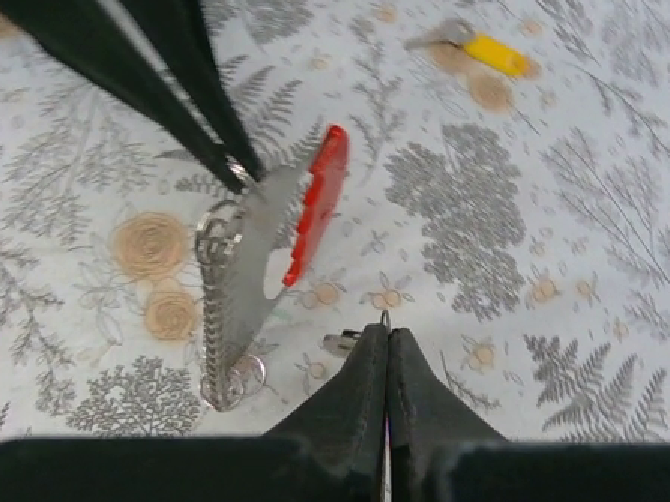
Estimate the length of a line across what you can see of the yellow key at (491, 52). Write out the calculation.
True size ≈ 4.5 cm
Endpoints: (468, 41), (526, 70)
Size in pixels = √((526 - 468)² + (70 - 41)²) = 65 px
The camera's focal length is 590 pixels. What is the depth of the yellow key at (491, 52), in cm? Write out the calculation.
Depth = focal length × true size / size in pixels = 590 × 4.5 / 65 = 40.8 cm
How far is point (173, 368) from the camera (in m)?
0.29
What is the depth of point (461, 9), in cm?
41.7
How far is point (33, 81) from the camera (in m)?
0.34
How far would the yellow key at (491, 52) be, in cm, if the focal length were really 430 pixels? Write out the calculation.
Depth = focal length × true size / size in pixels = 430 × 4.5 / 65 = 29.8 cm
